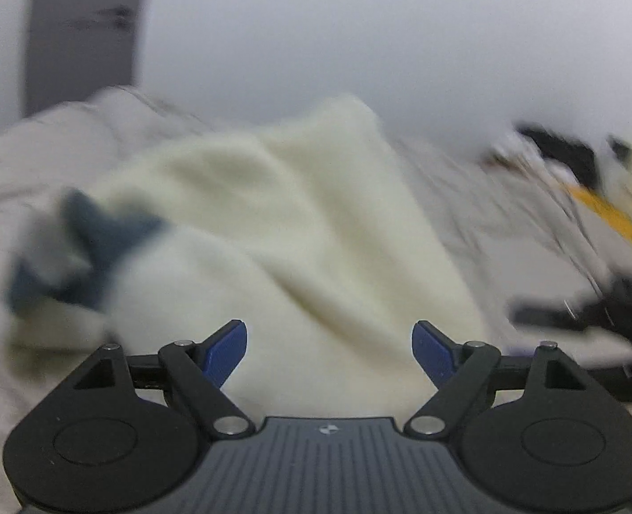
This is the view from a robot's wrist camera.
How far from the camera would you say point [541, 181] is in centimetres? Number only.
65
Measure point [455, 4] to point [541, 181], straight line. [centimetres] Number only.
81
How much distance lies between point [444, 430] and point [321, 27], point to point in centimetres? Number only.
132
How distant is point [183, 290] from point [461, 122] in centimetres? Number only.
127
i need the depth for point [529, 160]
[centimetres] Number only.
92
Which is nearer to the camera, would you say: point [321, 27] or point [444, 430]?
point [444, 430]
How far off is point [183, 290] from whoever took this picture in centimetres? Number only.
22
